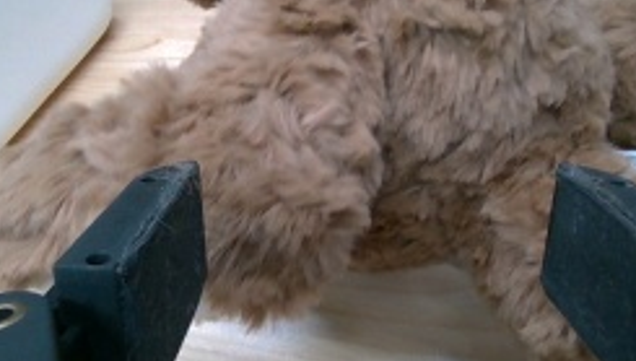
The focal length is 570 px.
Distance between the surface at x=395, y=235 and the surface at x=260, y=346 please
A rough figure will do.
about 7 centimeters

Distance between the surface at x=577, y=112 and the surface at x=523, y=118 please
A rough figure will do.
about 2 centimeters

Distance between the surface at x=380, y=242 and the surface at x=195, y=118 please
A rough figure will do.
about 8 centimeters

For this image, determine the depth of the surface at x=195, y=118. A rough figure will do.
about 12 centimeters

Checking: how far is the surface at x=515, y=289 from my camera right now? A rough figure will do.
about 15 centimeters

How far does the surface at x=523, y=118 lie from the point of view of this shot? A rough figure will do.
about 15 centimeters

